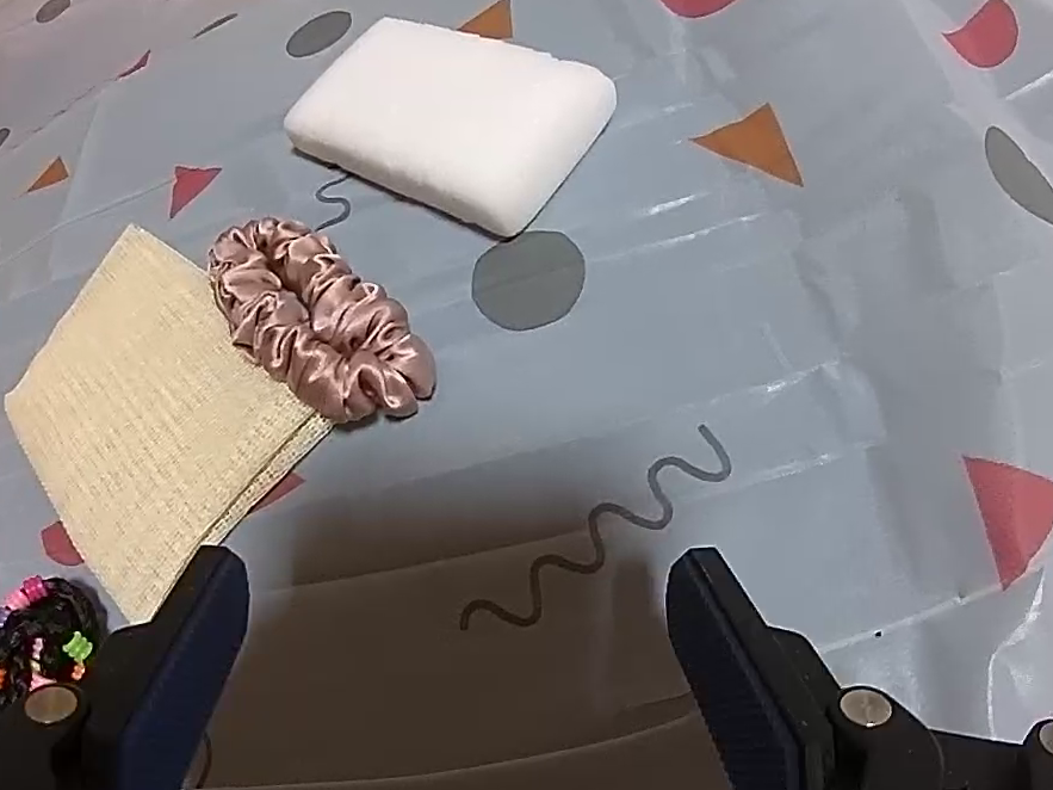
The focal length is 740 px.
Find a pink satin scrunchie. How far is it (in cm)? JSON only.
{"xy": [291, 300], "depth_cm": 18.9}
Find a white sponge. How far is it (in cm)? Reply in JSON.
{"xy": [470, 128], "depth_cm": 20.0}
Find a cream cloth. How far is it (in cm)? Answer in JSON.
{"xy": [152, 434], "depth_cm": 19.6}
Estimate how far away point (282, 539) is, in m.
0.179
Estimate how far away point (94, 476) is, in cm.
19.9
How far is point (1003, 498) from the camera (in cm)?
11.6
